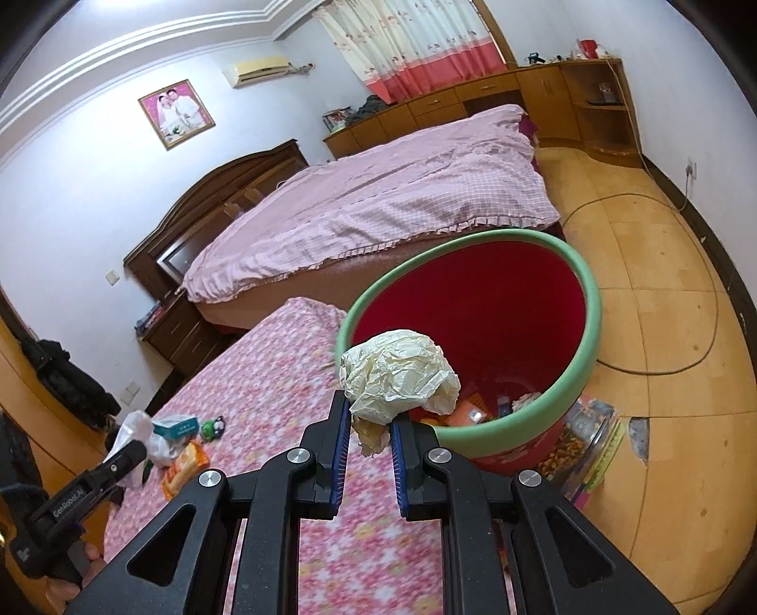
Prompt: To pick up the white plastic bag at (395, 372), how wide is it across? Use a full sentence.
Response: Side to side, the width of the white plastic bag at (395, 372) is about 4.2 centimetres.

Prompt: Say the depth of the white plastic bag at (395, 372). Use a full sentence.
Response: By my estimate, the white plastic bag at (395, 372) is 10.3 centimetres from the camera.

